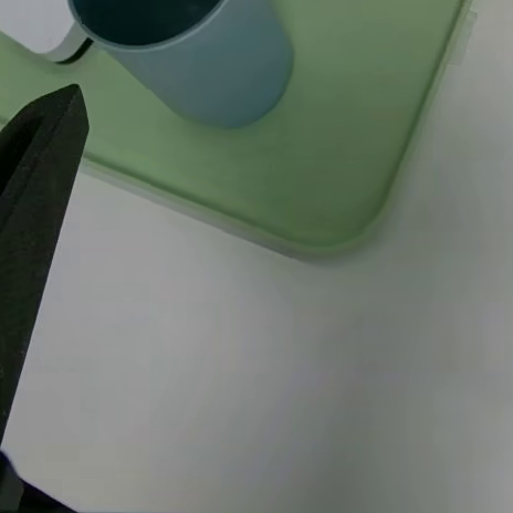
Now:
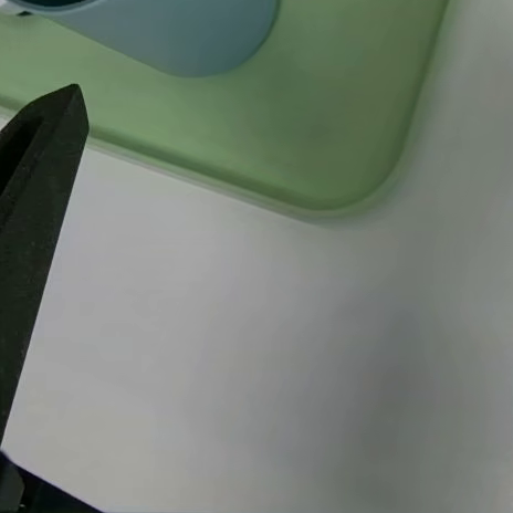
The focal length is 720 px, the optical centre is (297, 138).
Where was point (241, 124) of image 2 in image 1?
[247, 172]
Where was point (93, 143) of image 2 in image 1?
[113, 177]
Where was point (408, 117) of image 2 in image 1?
[391, 177]
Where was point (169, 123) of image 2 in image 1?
[184, 166]
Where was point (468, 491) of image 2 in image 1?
[421, 502]
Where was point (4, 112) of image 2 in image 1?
hidden
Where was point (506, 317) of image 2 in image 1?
[463, 350]
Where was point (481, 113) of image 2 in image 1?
[452, 178]
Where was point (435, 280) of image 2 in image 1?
[404, 315]
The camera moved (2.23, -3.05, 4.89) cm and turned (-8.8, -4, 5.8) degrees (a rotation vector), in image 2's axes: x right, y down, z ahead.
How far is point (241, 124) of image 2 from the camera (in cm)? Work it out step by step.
In image 1: (247, 172)
Lens distortion: small
With the camera's turn undone = (247, 172) rotated by (8.8, 4, -5.8) degrees = (295, 64)
Shift in y = 64 − 124 = -60 px
Pixels from centre = 64 − 138 = -74 px
Depth = (focal length × move down − pixels from centre × move ahead) ÷ shift = (720 × (-3.05) − (-74) × 4.89) ÷ (-60) = (-2196 − (-361.86)) ÷ (-60) = -1834.14 ÷ (-60) = 30.6 cm
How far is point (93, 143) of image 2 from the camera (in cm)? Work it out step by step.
In image 1: (113, 177)
Lens distortion: small
With the camera's turn undone = (113, 177) rotated by (8.8, 4, -5.8) degrees = (165, 82)
Shift in x = 165 − 93 = 72 px
Pixels from centre = 165 − 297 = -132 px
Depth = (focal length × move right − pixels from centre × move ahead) ÷ shift = (720 × 2.23 − (-132) × 4.89) ÷ 72 = (1605.6 − (-645.48)) ÷ 72 = 2251.08 ÷ 72 = 31.3 cm
